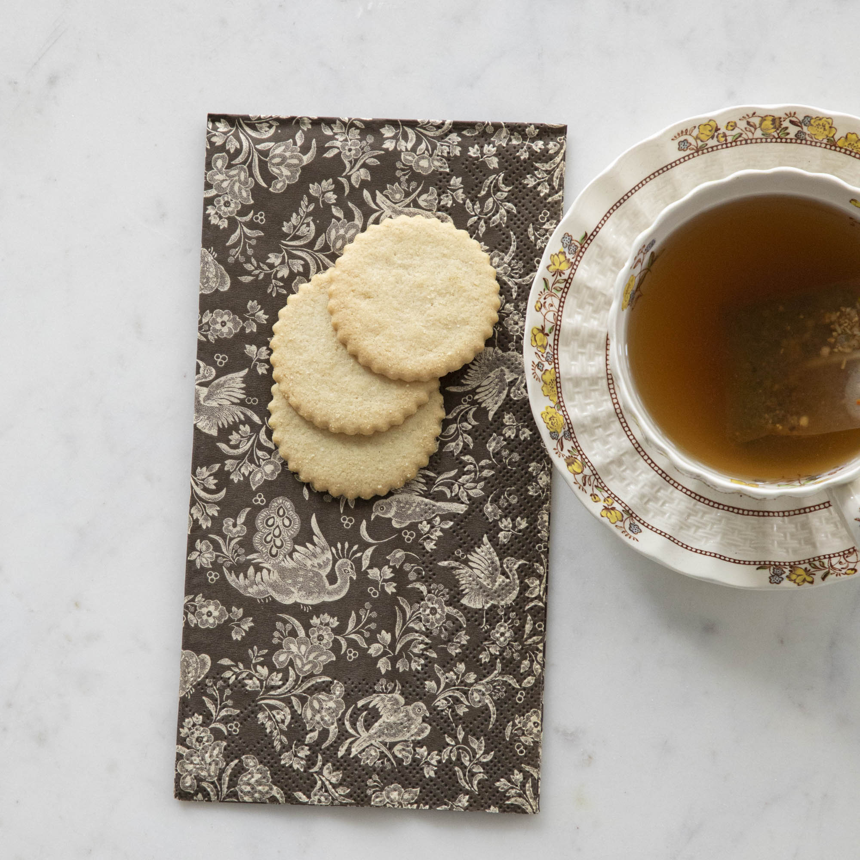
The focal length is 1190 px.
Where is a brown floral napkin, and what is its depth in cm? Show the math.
Pixel: (387, 559)
Edges: (361, 801), (371, 120)
Size in pixels = √((371 - 361)² + (801 - 120)²) = 681 px
True size ≈ 21.3 cm
Distance = focal length × true size / size in pixels = 1190 × 21.3 / 681 = 37.2 cm
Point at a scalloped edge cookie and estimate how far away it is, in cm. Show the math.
Pixel: (413, 297)
Edges: (328, 290), (499, 304)
Size in pixels = √((499 - 328)² + (304 - 290)²) = 172 px
True size ≈ 5.2 cm
Distance = focal length × true size / size in pixels = 1190 × 5.2 / 172 = 36.0 cm
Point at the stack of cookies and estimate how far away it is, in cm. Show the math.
Pixel: (377, 355)
Edges: (310, 481), (447, 223)
Size in pixels = √((447 - 310)² + (481 - 223)²) = 292 px
True size ≈ 8.9 cm
Distance = focal length × true size / size in pixels = 1190 × 8.9 / 292 = 36.3 cm
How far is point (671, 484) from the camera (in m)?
0.33
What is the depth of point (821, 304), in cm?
32.3
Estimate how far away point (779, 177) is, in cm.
30.8
